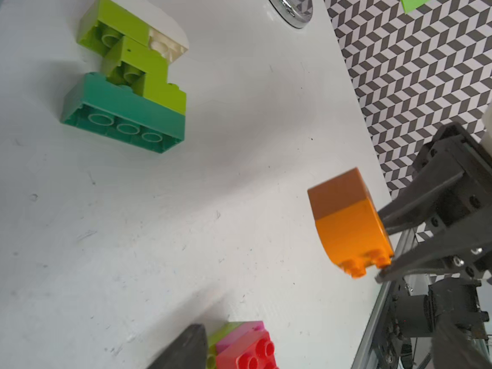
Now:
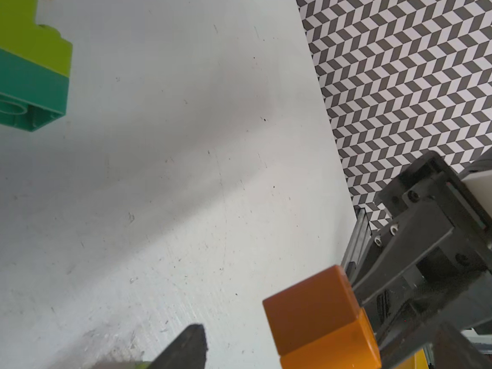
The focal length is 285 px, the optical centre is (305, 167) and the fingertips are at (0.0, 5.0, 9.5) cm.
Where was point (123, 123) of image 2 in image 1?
[213, 145]
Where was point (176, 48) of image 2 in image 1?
[244, 87]
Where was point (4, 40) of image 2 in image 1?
[153, 95]
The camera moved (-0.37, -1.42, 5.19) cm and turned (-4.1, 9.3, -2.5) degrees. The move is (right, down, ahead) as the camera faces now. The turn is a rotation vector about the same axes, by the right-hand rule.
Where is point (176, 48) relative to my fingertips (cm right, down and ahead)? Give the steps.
Match in image 1: (244, 87)
Lens distortion: small, but non-square pixels can throw off triangulation
Depth by eye ≈ 25.9 cm
Right of the camera ≈ -11.8 cm
Down from the camera ≈ -10.2 cm
Offset = (right, down, depth) - fingertips = (-11.8, -10.2, 25.9) - (0.0, 5.0, 9.5) = (-11.8, -15.2, 16.4) cm
Between the fingers? no
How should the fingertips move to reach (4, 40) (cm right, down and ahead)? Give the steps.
Match in image 1: (153, 95)
Lens distortion: small
Without the rotation = (153, 95) rotated by (4.1, -9.3, 2.5) degrees = (87, 55)
Disparity in x = 87 - 4 = 83 px
Pixels from centre = 87 - 305 = -218 px
Depth = (focal length × move right - pixels from centre × move ahead) / disparity = (285 × (-0.37) - (-218) × 5.19) / 83 = (-105.45 - (-1131.42)) / 83 = 1025.97 / 83 = 12.4 cm
Right of the camera ≈ -13.2 cm
Down from the camera ≈ -5.2 cm
Offset = (right, down, depth) - fingertips = (-13.2, -5.2, 12.4) - (0.0, 5.0, 9.5) = (-13.2, -10.2, 2.9) cm
Between the fingers? no
